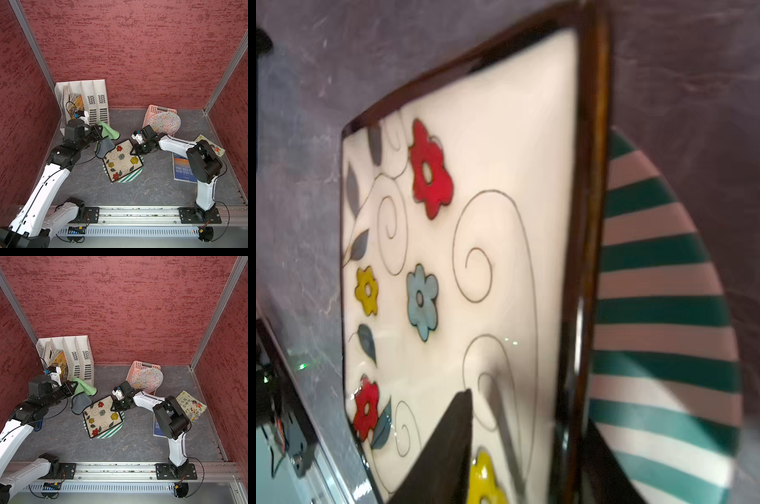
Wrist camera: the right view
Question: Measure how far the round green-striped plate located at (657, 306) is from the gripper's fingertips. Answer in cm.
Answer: 6.2 cm.

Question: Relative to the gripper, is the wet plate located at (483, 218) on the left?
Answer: Yep.

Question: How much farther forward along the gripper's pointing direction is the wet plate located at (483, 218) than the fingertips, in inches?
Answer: 1.4 in.

